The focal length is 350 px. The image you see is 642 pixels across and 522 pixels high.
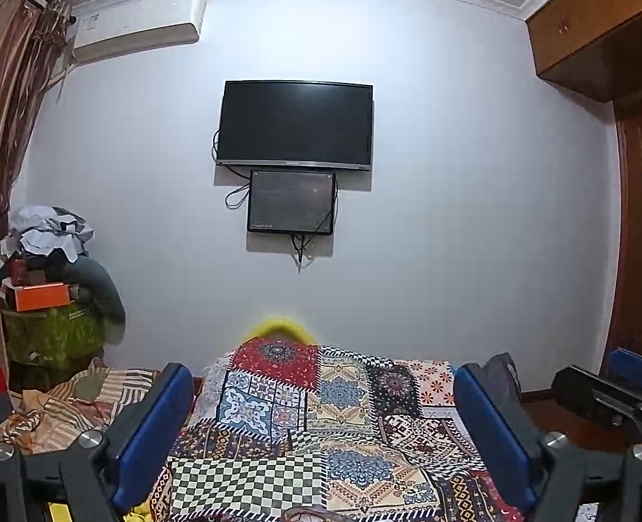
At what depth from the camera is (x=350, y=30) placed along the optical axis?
1.60m

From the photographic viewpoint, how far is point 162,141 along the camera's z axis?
1615 millimetres

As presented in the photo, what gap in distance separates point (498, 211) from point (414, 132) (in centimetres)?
61.9

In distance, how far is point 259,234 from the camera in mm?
1674

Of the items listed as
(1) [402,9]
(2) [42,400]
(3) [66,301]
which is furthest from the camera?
(1) [402,9]

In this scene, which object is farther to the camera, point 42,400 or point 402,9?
point 402,9

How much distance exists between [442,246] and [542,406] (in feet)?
4.15

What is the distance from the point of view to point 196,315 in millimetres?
1697

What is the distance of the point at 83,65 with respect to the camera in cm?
155.2

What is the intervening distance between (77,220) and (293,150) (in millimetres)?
1146

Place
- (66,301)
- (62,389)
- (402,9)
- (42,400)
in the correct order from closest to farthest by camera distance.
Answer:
(42,400), (62,389), (66,301), (402,9)

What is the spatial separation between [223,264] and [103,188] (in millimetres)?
837

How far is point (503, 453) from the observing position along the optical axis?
3.17 inches

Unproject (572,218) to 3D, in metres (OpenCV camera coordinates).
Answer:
(1.538, -0.274, 1.708)

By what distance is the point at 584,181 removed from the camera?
1.69 meters

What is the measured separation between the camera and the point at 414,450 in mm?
691

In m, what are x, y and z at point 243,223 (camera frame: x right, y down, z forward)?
(-0.377, -0.184, 1.667)

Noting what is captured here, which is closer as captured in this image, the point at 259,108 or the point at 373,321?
the point at 259,108

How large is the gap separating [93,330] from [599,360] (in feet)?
10.35

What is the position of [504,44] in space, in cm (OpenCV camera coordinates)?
(112.8, -135.2, 161.6)

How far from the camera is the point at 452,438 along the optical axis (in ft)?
2.46

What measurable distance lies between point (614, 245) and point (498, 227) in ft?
3.29
